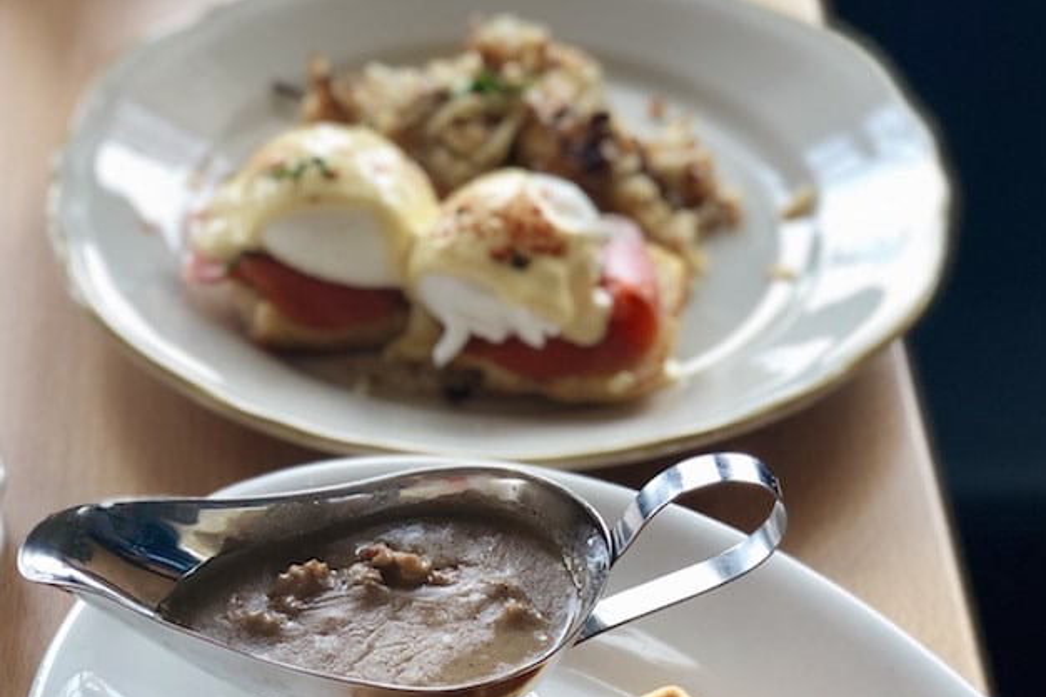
(1) How long do you think the poached egg at (322, 207) is? A rough figure will do.
Solution: around 71 millimeters
(2) what depth is the poached egg at (322, 207) at
A rough figure will do.
Solution: About 739 millimeters from the camera.
